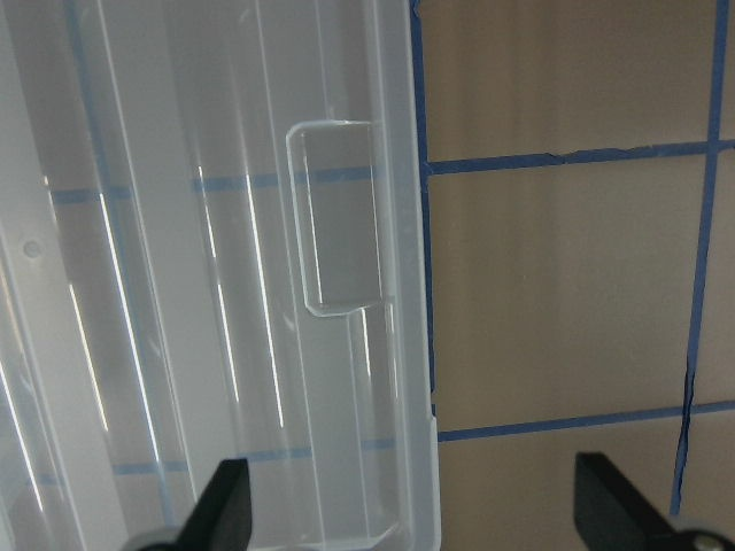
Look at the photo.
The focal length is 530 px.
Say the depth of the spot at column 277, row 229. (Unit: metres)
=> 0.422m
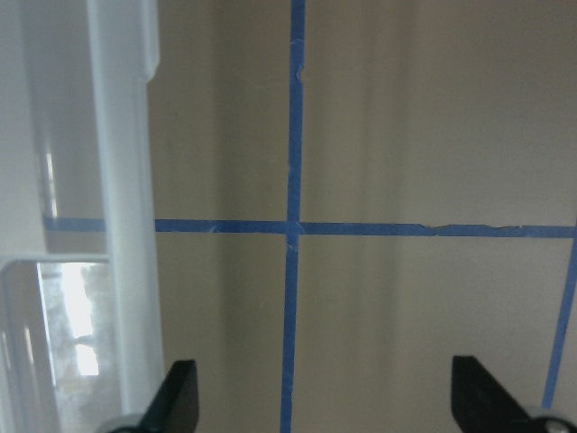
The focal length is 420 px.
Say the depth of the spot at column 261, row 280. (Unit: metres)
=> 0.338m
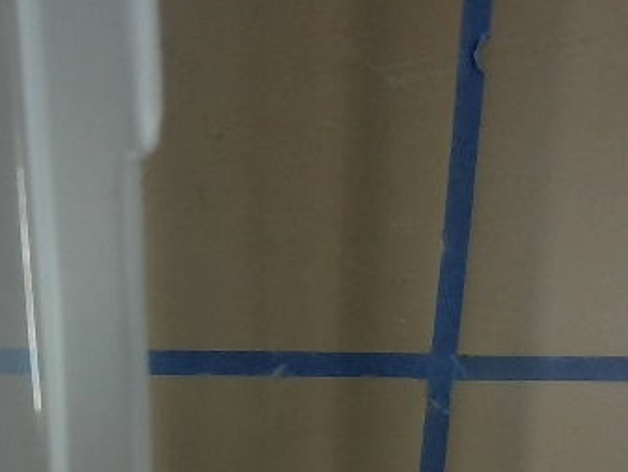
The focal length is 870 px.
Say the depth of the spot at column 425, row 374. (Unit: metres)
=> 0.331m
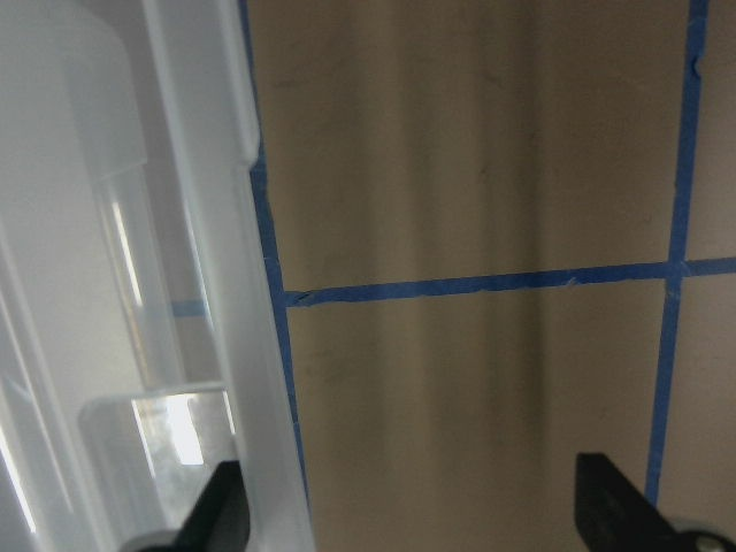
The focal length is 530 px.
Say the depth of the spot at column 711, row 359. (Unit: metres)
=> 0.336m
